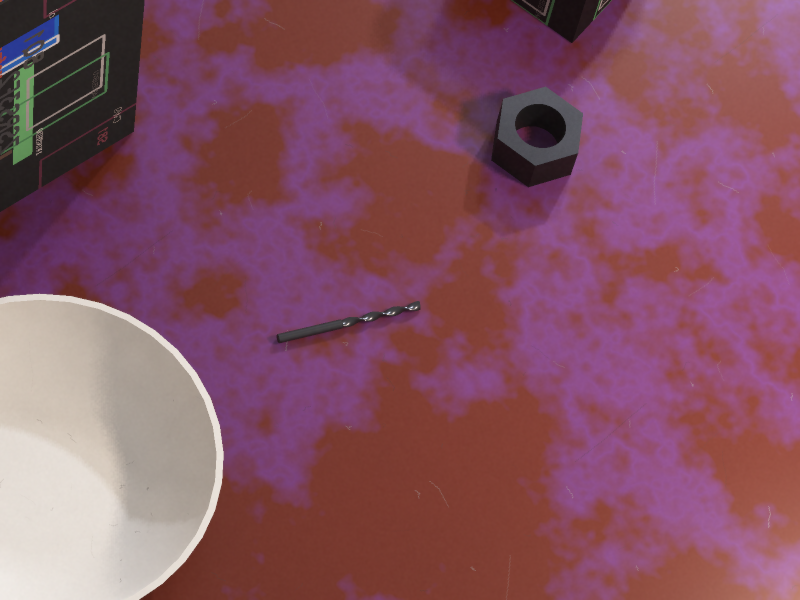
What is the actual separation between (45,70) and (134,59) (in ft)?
0.197

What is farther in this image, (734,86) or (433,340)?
(734,86)

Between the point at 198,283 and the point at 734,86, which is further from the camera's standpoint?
the point at 734,86

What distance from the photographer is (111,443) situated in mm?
1273

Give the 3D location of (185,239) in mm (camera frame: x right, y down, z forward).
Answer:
(-99, -28, 1330)

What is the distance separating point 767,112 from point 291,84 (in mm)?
231

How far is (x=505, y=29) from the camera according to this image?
4.613ft

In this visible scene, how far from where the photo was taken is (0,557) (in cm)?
124.1

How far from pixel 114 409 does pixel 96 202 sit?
0.110 m

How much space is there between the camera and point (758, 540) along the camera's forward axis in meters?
1.294

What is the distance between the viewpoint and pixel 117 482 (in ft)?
4.148

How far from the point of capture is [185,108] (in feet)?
4.471

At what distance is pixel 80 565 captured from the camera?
1244mm

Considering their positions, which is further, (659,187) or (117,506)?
(659,187)

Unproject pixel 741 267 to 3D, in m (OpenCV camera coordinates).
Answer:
(0.160, -0.015, 1.359)

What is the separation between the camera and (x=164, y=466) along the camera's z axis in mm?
1263

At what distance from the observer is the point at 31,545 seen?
1246 millimetres

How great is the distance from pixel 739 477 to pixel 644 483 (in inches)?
1.74

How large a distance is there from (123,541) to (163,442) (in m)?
0.048

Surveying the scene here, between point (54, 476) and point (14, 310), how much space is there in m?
0.075

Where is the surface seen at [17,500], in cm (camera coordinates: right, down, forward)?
(-16.6, 8.7, 125.5)
